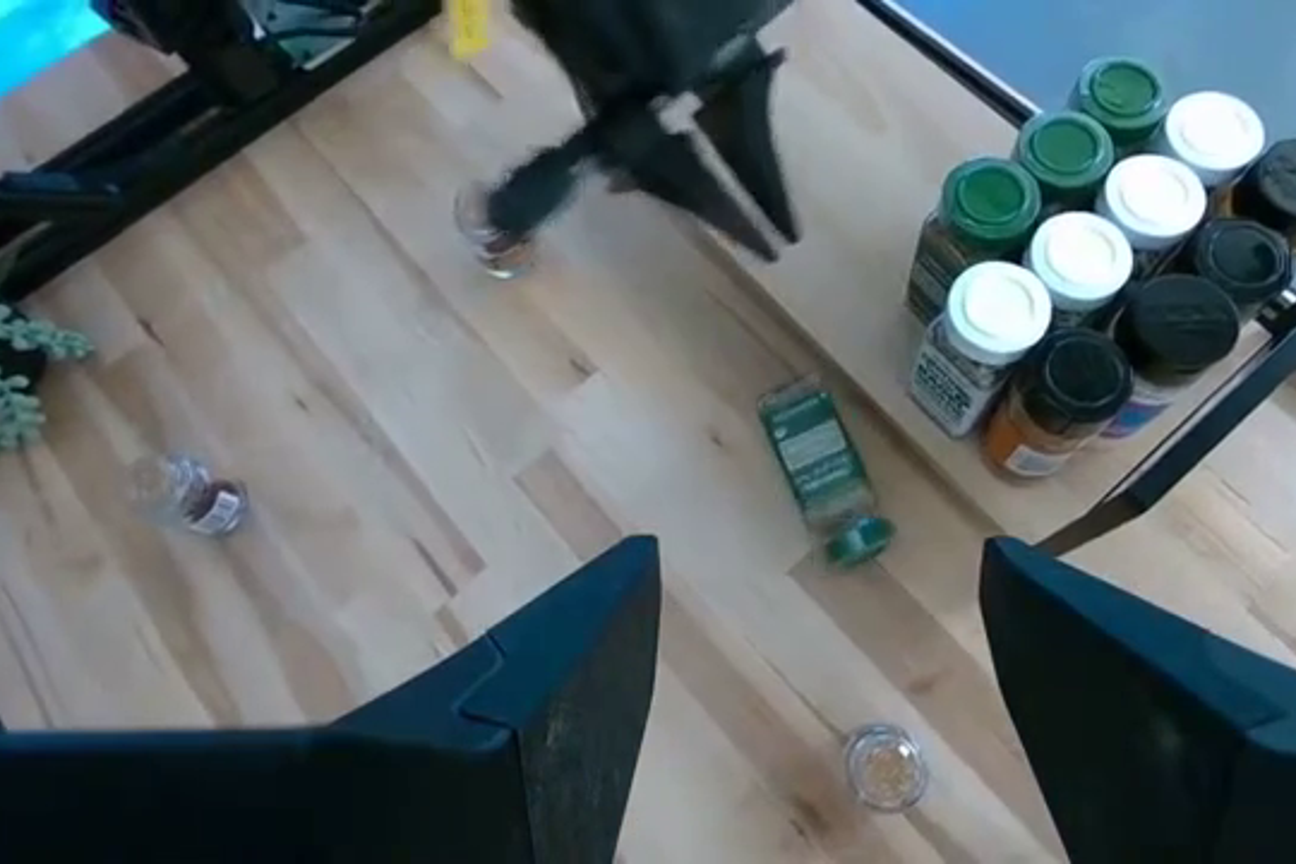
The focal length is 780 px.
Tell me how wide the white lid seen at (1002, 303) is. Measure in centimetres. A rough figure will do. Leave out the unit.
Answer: 4
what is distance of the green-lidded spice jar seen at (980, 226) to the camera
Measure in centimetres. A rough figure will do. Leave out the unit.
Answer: 35
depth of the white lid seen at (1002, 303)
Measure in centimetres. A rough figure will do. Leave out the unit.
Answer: 34
